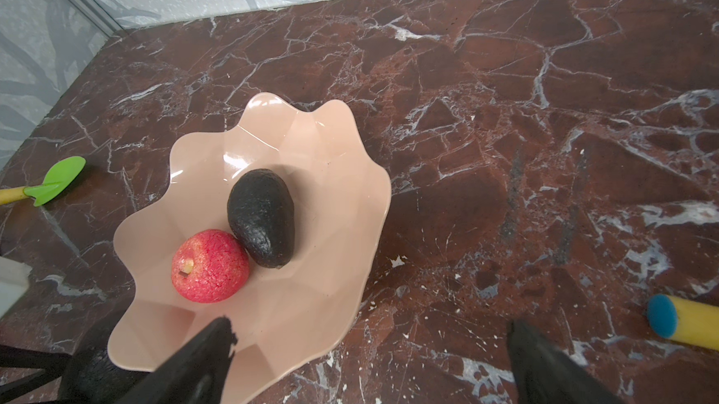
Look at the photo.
Which half of a mirrored copy of this photo contains the apple, right or left? Answer: Right
Sweeping sideways from the photo's centre, which direction gets you to the apple before you hit the edge, left or right? Answer: Left
